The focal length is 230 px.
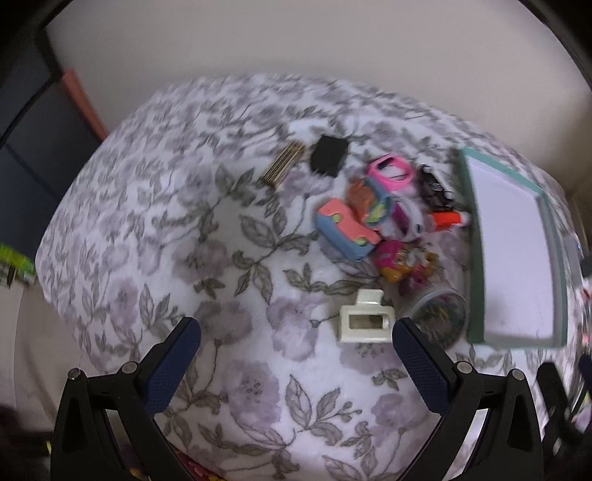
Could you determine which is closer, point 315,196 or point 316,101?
point 315,196

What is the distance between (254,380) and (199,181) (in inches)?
10.41

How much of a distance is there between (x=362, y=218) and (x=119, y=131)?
67.8cm

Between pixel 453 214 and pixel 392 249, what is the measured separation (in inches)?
4.21

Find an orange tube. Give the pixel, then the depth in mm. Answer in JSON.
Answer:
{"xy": [448, 218], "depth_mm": 216}

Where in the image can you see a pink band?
(389,172)

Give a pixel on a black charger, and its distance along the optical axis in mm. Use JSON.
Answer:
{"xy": [328, 159], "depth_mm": 258}

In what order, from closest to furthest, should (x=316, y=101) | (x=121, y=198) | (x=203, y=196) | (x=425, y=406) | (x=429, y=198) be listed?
1. (x=425, y=406)
2. (x=429, y=198)
3. (x=203, y=196)
4. (x=121, y=198)
5. (x=316, y=101)

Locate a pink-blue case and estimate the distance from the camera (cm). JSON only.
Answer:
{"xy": [346, 233], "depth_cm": 22.3}

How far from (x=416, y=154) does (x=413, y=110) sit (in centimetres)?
14.7

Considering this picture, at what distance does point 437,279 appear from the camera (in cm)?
21.4

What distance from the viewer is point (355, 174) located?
27.6 centimetres

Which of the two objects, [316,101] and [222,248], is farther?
[316,101]

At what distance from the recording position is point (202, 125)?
0.357 metres

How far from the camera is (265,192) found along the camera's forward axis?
0.275 meters

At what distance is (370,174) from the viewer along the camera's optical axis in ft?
0.856

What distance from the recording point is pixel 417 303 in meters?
0.160

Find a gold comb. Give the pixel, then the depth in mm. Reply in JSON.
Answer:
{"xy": [284, 167], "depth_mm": 272}

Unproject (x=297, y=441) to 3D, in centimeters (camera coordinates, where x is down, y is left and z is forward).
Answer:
(18.0, -0.2, 16.3)

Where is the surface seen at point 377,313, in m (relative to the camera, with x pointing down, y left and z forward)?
(0.053, -0.073, 0.189)

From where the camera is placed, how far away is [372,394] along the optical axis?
0.177 m

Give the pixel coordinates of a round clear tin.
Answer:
(442,315)

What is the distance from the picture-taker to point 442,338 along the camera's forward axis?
15.8 centimetres
